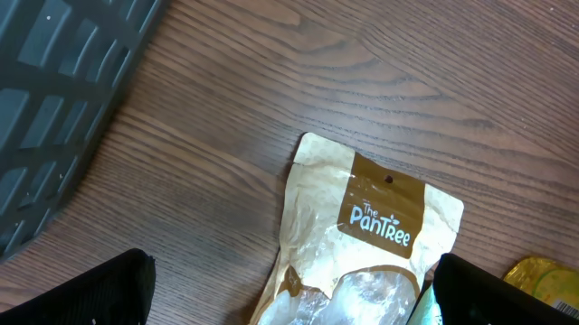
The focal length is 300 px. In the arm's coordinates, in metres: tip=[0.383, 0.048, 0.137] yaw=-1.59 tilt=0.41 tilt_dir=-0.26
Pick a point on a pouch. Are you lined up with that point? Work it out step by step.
Pouch: pixel (380, 217)
Spot straight below the gripper: (269, 194)
Error right in the picture ~ 0.080 m
Error up in the picture ~ -0.011 m
Picture right, in the arm's axes = (cos(yaw), sin(yaw)) = (cos(-1.59), sin(-1.59)) = (-0.019, -1.000)
Picture up, in the arm's axes = (-sin(yaw), cos(yaw)) = (1.000, -0.019)
Move = error right * picture right + error up * picture up = 0.080 * (-0.019, -1.000) + (-0.011) * (1.000, -0.019) = (-0.013, -0.080) m
New position = tip + move = (0.383, 0.048) + (-0.013, -0.080) = (0.370, -0.032) m
Length of the move = sqrt((-0.013)**2 + (-0.080)**2) = 0.081 m
Lined up (within 0.02 m)? 0.081 >= 0.02, so no
